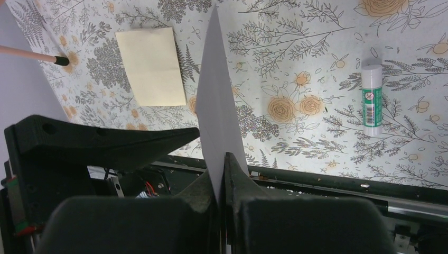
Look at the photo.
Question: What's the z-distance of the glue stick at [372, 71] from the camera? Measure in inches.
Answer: 9.6 in

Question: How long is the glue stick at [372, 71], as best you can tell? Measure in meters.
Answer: 0.084 m

